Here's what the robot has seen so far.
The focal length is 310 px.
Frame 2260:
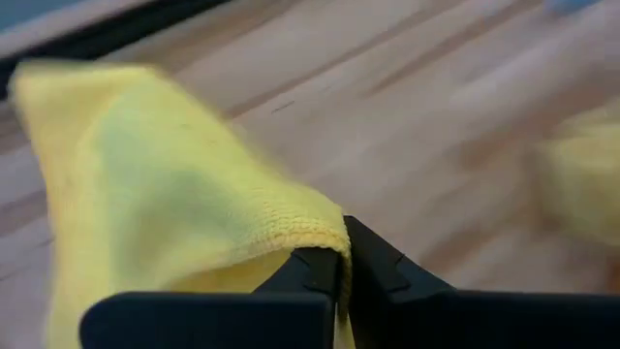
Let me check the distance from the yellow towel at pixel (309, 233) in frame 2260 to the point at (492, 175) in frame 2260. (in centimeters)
35.6

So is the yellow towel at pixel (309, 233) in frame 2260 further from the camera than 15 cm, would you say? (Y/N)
N

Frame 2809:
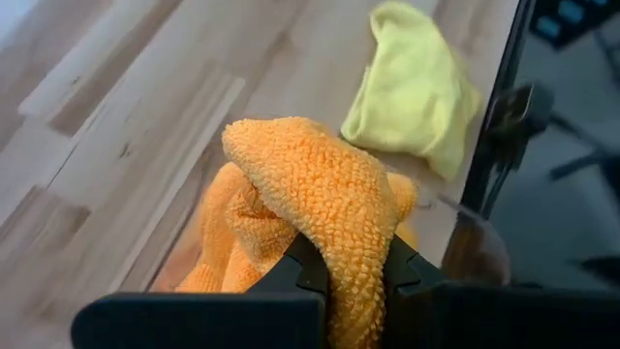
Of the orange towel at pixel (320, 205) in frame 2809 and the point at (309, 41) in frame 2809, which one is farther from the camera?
point at (309, 41) in frame 2809

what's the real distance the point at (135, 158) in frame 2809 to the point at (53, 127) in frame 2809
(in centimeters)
6.3

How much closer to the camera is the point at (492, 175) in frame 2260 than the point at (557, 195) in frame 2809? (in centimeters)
104.4

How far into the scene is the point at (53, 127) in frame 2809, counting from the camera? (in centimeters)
23.7

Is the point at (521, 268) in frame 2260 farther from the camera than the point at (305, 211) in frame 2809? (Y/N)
Y

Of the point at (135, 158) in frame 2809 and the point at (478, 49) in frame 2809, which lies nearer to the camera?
point at (135, 158) in frame 2809

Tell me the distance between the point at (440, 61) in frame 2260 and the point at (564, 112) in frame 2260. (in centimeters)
18.9

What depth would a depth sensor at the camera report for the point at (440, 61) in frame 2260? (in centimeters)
34.6

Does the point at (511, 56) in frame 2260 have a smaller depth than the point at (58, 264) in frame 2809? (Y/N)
N

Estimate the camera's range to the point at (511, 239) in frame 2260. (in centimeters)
37.9

